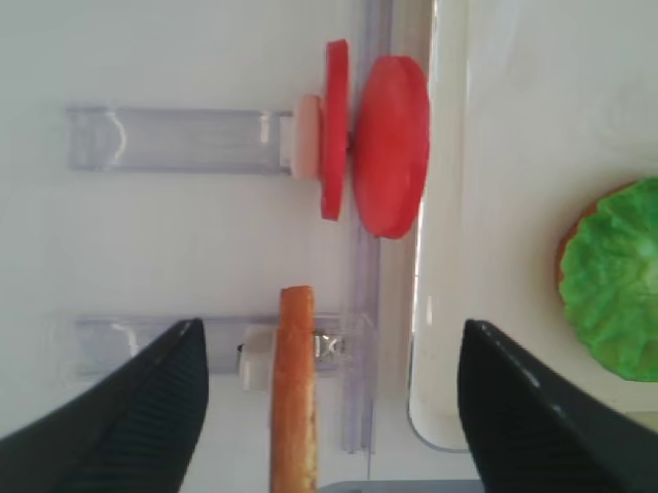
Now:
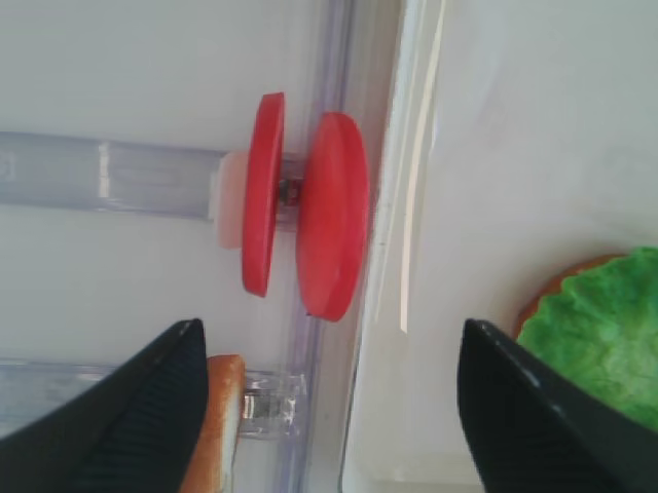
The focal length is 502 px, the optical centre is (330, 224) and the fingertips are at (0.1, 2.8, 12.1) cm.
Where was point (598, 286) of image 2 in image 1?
[631, 204]
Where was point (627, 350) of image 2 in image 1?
out of view
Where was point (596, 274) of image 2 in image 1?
[628, 192]
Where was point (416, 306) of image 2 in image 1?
[465, 237]
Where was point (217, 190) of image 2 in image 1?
[291, 133]
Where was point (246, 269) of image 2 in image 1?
[323, 198]
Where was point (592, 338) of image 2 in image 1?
[630, 254]
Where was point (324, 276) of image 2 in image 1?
[391, 196]
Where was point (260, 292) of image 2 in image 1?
[335, 216]
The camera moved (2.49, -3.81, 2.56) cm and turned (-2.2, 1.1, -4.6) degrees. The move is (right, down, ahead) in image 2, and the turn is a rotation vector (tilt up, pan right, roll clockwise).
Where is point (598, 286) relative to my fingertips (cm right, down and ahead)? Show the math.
Same point in image 1: (631, 204)
Lens distortion: small
With the camera's turn undone = (631, 204) rotated by (2.2, -1.1, 4.6) degrees = (620, 209)
Parallax in y = 209 - 286 = -77 px
Pixels from centre = 209 - 224 = -15 px
Depth = (focal length * move down - pixels from centre * move ahead) / parallax = (502 * (-3.81) - (-15) * 2.56) / (-77) = (-1912.62 - (-38.4)) / (-77) = -1874.22 / (-77) = 24.3 cm
Right of the camera ≈ 12.8 cm
Down from the camera ≈ 3.0 cm
From the fingertips = (right, down, depth) - fingertips = (12.8, 3.0, 24.3) - (0.1, 2.8, 12.1) = (12.7, 0.2, 12.2) cm
Between the fingers? no
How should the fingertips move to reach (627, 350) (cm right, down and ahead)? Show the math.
Same point in image 1: out of view, so can't triangulate
Depth by eye ≈ 25.4 cm
Right of the camera = (x - centre x) * depth / focal length = (627 - 330) * 25.4 / 502 = 15.0 cm
Down from the camera = (y - centre y) * depth / focal length = (350 - 224) * 25.4 / 502 = 6.4 cm
From the fingertips = (right, down, depth) - fingertips = (15.0, 6.4, 25.4) - (0.1, 2.8, 12.1) = (14.9, 3.6, 13.3) cm
Between the fingers? no
